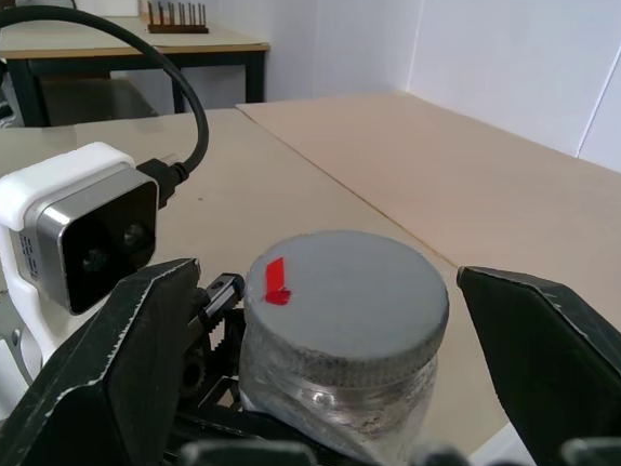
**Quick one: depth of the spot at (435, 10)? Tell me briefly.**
82.0 centimetres, roughly.

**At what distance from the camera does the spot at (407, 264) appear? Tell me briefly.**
That's 10.5 centimetres.

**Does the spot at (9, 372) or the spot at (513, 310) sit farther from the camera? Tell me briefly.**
The spot at (9, 372) is more distant.

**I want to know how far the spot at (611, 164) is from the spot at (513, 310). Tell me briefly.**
They're about 68.7 centimetres apart.

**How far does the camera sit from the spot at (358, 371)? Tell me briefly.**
Maybe 8.3 centimetres.

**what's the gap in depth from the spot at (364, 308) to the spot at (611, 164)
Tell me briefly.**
The spot at (611, 164) is 53.6 centimetres farther back.

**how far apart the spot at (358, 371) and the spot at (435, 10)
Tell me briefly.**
~89.6 centimetres

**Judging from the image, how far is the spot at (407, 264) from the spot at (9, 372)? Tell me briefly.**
I'd say 16.8 centimetres.

